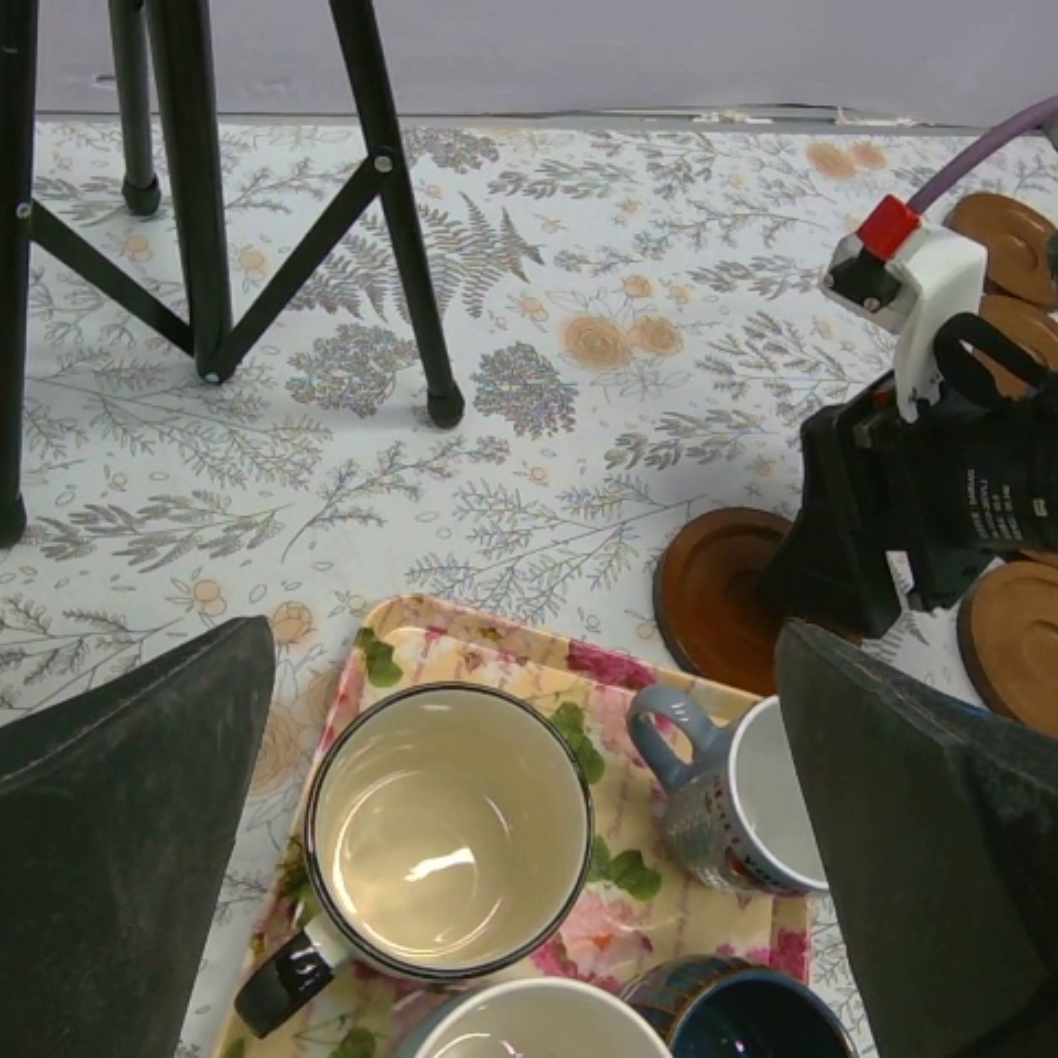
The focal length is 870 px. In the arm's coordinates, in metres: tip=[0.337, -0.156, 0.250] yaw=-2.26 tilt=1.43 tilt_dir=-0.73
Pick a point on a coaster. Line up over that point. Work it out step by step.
Coaster: at (1052, 662)
Spot straight below the gripper: (375, 869)
Error right in the picture ~ 0.351 m
Error up in the picture ~ 0.125 m
Picture right, in the arm's axes = (cos(yaw), sin(yaw)) = (cos(-2.26), sin(-2.26)) = (-0.636, -0.772)
Picture up, in the arm's axes = (-sin(yaw), cos(yaw)) = (0.772, -0.636)
Move = error right * picture right + error up * picture up = 0.351 * (-0.636, -0.772) + 0.125 * (0.772, -0.636) = (-0.127, -0.350) m
New position = tip + move = (0.337, -0.156) + (-0.127, -0.350) = (0.210, -0.506) m
Length of the move = sqrt((-0.127)**2 + (-0.350)**2) = 0.372 m
Lined up to begin with (within 0.02 m)? 0.372 >= 0.02, so no
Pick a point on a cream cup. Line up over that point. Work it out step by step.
Cream cup: at (450, 821)
Spot straight below the gripper: (375, 869)
Error right in the picture ~ 0.028 m
Error up in the picture ~ 0.020 m
Picture right, in the arm's axes = (cos(yaw), sin(yaw)) = (cos(-2.26), sin(-2.26)) = (-0.636, -0.772)
Picture up, in the arm's axes = (-sin(yaw), cos(yaw)) = (0.772, -0.636)
Move = error right * picture right + error up * picture up = 0.028 * (-0.636, -0.772) + 0.020 * (0.772, -0.636) = (-0.002, -0.034) m
New position = tip + move = (0.337, -0.156) + (-0.002, -0.034) = (0.335, -0.190) m
Length of the move = sqrt((-0.002)**2 + (-0.034)**2) = 0.034 m
Lined up to begin with (within 0.02 m)? 0.034 >= 0.02, so no
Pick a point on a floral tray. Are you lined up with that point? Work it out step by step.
Floral tray: at (642, 913)
Spot straight below the gripper: (375, 869)
Error right in the picture ~ 0.110 m
Error up in the picture ~ -0.011 m
Picture right, in the arm's axes = (cos(yaw), sin(yaw)) = (cos(-2.26), sin(-2.26)) = (-0.636, -0.772)
Picture up, in the arm's axes = (-sin(yaw), cos(yaw)) = (0.772, -0.636)
Move = error right * picture right + error up * picture up = 0.110 * (-0.636, -0.772) + (-0.011) * (0.772, -0.636) = (-0.078, -0.078) m
New position = tip + move = (0.337, -0.156) + (-0.078, -0.078) = (0.259, -0.234) m
Length of the move = sqrt((-0.078)**2 + (-0.078)**2) = 0.110 m
Lined up (within 0.02 m)? 0.110 >= 0.02, so no
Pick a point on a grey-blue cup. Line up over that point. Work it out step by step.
Grey-blue cup: at (735, 821)
Spot straight below the gripper: (375, 869)
Error right in the picture ~ 0.110 m
Error up in the picture ~ 0.008 m
Picture right, in the arm's axes = (cos(yaw), sin(yaw)) = (cos(-2.26), sin(-2.26)) = (-0.636, -0.772)
Picture up, in the arm's axes = (-sin(yaw), cos(yaw)) = (0.772, -0.636)
Move = error right * picture right + error up * picture up = 0.110 * (-0.636, -0.772) + 0.008 * (0.772, -0.636) = (-0.064, -0.090) m
New position = tip + move = (0.337, -0.156) + (-0.064, -0.090) = (0.273, -0.246) m
Length of the move = sqrt((-0.064)**2 + (-0.090)**2) = 0.110 m
Lined up to begin with (within 0.02 m)? 0.110 >= 0.02, so no
